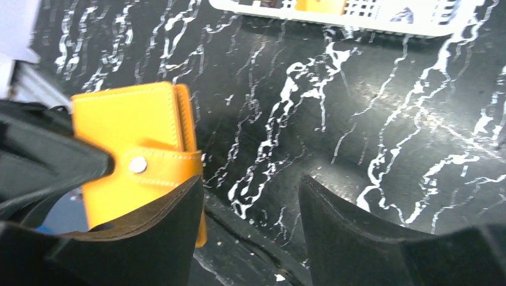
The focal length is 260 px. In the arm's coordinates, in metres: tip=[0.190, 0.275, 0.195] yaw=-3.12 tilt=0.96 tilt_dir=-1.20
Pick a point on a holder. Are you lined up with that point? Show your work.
Holder: pixel (135, 149)
Where the gripper would land, going straight down: (315, 161)
Offset right in the picture: about -0.065 m
Offset up in the picture: about 0.017 m
Picture right, in the arm's axes = (cos(yaw), sin(yaw)) = (cos(-3.12), sin(-3.12)) = (-1.000, -0.022)
Picture up, in the arm's axes = (-sin(yaw), cos(yaw)) = (0.022, -1.000)
Move = offset right * picture right + offset up * picture up = -0.065 * (-1.000, -0.022) + 0.017 * (0.022, -1.000) = (0.065, -0.016) m
Goal = tip + move = (0.190, 0.275) + (0.065, -0.016) = (0.255, 0.259) m
Length of the move = sqrt(0.065^2 + (-0.016)^2) = 0.067 m
Lined up (within 0.02 m)? 0.067 >= 0.02, so no
